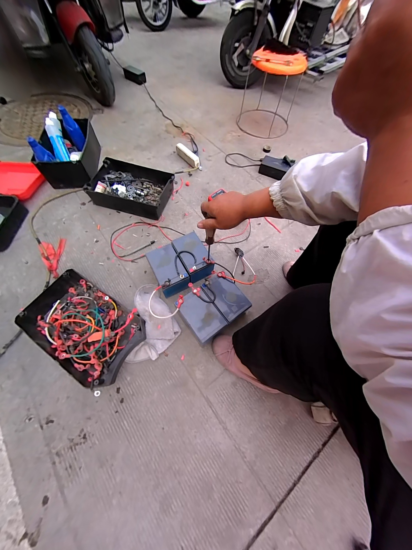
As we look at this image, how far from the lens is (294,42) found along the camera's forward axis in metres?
1.16

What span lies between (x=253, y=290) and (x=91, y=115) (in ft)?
4.92

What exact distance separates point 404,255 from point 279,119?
1463mm

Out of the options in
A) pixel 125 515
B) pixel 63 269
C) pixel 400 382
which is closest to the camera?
pixel 400 382

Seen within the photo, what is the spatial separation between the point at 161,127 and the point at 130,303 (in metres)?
1.09

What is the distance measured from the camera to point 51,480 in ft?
1.52

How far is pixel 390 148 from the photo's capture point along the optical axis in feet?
0.49

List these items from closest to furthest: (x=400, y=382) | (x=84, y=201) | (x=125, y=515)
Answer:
1. (x=400, y=382)
2. (x=125, y=515)
3. (x=84, y=201)

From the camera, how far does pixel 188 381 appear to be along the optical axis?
562 mm

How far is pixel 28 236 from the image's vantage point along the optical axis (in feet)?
2.51

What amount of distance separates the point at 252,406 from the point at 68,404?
538mm

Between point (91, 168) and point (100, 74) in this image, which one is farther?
point (100, 74)

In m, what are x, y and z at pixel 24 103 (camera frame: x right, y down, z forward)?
(-1.193, -1.128, 1.208)

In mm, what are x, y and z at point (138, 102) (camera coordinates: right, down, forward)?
(-460, -1171, 1246)

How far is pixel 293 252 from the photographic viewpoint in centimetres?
77.7

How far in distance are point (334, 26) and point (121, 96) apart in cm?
156.3

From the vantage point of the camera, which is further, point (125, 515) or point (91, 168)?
point (91, 168)

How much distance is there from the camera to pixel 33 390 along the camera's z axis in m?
0.54

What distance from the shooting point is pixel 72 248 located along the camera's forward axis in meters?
0.74

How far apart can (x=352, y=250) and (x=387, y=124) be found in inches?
4.11

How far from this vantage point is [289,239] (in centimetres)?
79.9

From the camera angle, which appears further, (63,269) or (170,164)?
(170,164)

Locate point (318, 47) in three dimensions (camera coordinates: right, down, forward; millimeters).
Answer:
(737, -1485, 1202)
